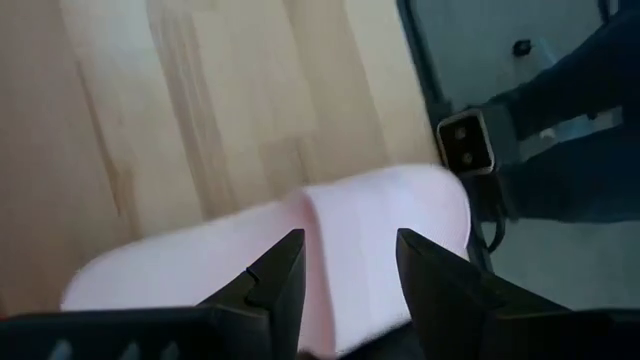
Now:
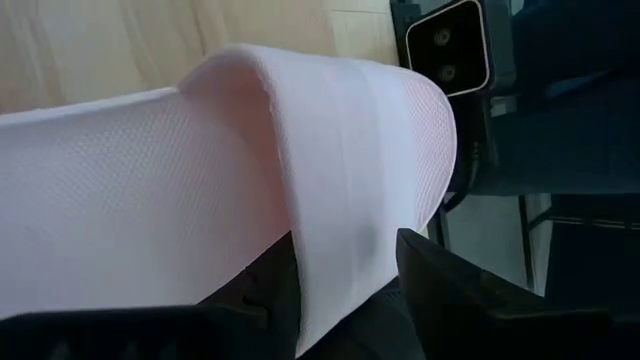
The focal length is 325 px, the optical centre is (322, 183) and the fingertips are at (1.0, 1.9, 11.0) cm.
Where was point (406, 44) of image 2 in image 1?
[438, 135]
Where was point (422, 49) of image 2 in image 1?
[448, 140]
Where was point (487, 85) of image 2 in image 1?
[494, 169]
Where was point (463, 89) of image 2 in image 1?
[480, 168]
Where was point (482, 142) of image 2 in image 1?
[501, 205]
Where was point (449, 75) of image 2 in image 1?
[469, 159]
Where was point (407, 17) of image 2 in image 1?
[440, 114]
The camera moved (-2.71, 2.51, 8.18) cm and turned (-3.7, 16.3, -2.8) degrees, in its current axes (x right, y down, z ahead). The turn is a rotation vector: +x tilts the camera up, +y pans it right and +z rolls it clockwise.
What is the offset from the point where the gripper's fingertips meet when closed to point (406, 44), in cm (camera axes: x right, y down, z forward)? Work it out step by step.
Match in image 1: (438, 135)
Lens distortion: small
Corrected for the turn = (438, 135) rotated by (3.7, -16.3, 2.8) degrees = (344, 120)
Disparity in y = 120 - 44 = 76 px
Pixels from centre = 120 - 183 = -63 px
Depth = (focal length * move down - pixels from centre * move ahead) / disparity = (325 * 2.51 - (-63) * 8.18) / 76 = (815.75 - (-515.34)) / 76 = 1331.09 / 76 = 17.5 cm
Right of the camera = (x - centre x) * depth / focal length = (406 - 322) * 17.5 / 325 = 4.5 cm
Down from the camera = (y - centre y) * depth / focal length = (44 - 183) * 17.5 / 325 = -7.5 cm
Offset = (right, down, depth) - fingertips = (4.5, -7.5, 17.5) - (1.0, 1.9, 11.0) = (3.5, -9.4, 6.5) cm
Would closing now pinch that exact spot? no
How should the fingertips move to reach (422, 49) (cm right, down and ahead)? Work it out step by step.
Match in image 1: (448, 140)
Lens distortion: small
Corrected for the turn = (448, 140) rotated by (3.7, -16.3, 2.8) degrees = (353, 126)
Disparity in y = 126 - 49 = 77 px
Pixels from centre = 126 - 183 = -57 px
Depth = (focal length * move down - pixels from centre * move ahead) / disparity = (325 * 2.51 - (-57) * 8.18) / 77 = (815.75 - (-466.26)) / 77 = 1282.01 / 77 = 16.6 cm
Right of the camera = (x - centre x) * depth / focal length = (422 - 322) * 16.6 / 325 = 5.1 cm
Down from the camera = (y - centre y) * depth / focal length = (49 - 183) * 16.6 / 325 = -6.8 cm
Offset = (right, down, depth) - fingertips = (5.1, -6.8, 16.6) - (1.0, 1.9, 11.0) = (4.1, -8.7, 5.6) cm
Would closing now pinch that exact spot? no
